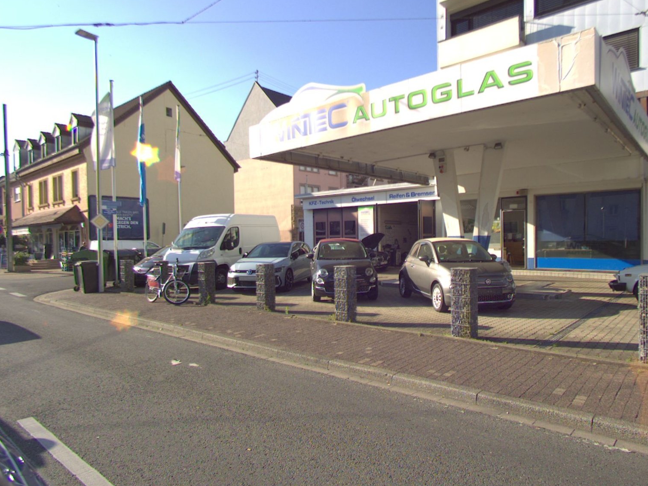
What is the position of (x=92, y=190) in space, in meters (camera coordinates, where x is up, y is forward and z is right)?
(3.30, 28.53, -14.82)

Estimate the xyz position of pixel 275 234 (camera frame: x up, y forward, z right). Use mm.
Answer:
(308, 17071, -1882)

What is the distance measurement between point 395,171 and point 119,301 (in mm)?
9660

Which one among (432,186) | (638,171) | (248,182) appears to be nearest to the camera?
(638,171)

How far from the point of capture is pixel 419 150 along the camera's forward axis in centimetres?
1232

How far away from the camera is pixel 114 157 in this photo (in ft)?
54.2

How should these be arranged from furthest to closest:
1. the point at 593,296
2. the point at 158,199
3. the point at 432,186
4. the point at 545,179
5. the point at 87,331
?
the point at 158,199, the point at 432,186, the point at 545,179, the point at 593,296, the point at 87,331

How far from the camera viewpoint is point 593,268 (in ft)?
48.0

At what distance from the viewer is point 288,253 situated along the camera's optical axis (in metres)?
14.3

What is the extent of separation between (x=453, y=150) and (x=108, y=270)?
13703 mm

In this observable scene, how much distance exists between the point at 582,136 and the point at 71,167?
101 ft

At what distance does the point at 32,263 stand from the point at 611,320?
3575 cm

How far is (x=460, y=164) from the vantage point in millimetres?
14758

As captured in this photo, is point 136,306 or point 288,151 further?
point 136,306

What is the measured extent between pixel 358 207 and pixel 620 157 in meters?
12.1

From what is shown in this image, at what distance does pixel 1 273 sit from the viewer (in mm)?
29259

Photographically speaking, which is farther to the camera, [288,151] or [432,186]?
[432,186]

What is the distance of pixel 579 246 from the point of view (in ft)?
49.0

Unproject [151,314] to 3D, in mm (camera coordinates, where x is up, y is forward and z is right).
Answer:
(-1556, 9790, -3816)

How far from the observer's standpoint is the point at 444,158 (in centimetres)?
1211

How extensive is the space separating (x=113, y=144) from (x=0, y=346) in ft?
36.1

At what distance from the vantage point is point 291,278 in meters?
13.1
